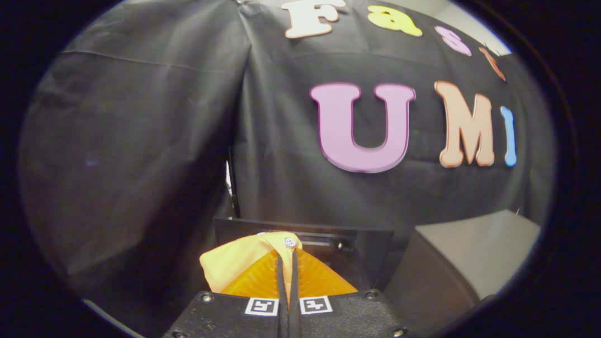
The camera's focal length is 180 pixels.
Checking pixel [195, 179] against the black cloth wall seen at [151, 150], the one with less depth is the black cloth wall seen at [151, 150].
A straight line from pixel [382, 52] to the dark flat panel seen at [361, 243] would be 62.1 cm long.
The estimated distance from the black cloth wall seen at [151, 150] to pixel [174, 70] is 20.8 cm.
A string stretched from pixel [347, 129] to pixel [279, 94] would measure 24.7 cm.
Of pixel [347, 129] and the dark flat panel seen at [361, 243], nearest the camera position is the dark flat panel seen at [361, 243].
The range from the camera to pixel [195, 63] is 31.7 cm.
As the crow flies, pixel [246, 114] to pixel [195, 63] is 23.0 cm.
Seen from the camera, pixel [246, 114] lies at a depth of 49.5 cm.
